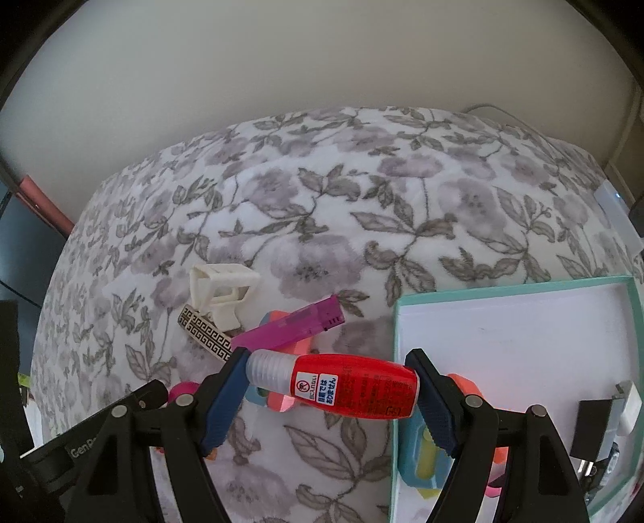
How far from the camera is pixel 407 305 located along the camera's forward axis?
0.513 feet

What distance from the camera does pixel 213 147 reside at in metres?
0.34

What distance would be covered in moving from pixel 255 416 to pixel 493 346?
7.32 inches

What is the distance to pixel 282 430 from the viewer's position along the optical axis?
0.16 metres

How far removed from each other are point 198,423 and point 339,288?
149mm

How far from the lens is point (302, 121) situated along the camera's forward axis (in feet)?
1.04

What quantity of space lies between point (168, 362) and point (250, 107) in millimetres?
425

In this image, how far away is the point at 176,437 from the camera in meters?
0.05

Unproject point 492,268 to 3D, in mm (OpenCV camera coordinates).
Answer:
(139, -13, 174)

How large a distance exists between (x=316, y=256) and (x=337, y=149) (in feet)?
0.51

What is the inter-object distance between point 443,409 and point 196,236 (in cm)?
27.3

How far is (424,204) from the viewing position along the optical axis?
0.694ft

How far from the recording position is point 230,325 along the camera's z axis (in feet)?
0.61

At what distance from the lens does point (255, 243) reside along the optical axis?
21.8cm

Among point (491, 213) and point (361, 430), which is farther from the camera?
point (491, 213)

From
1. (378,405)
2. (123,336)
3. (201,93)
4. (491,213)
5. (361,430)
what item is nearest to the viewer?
(378,405)

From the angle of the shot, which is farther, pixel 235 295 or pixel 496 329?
pixel 235 295

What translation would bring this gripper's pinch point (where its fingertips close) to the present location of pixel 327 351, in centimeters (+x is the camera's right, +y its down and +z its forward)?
(0.0, 1.3, 4.7)

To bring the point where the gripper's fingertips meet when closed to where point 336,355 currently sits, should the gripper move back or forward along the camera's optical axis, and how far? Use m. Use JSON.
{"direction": "back", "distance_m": 0.034}

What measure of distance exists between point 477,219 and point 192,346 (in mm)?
289

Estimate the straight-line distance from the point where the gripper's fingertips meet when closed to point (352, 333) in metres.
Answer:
0.05

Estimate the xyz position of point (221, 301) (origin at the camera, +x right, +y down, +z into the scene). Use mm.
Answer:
(-87, 15, 192)

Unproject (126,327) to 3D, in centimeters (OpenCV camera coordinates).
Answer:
(-24.0, 5.3, 22.4)

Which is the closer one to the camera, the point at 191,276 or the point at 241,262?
the point at 191,276

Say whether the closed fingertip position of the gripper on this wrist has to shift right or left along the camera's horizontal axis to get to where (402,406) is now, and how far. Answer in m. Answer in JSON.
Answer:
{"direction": "right", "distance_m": 0.027}

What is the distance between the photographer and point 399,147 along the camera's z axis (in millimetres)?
252

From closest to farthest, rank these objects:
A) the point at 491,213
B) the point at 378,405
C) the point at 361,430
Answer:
the point at 378,405
the point at 361,430
the point at 491,213
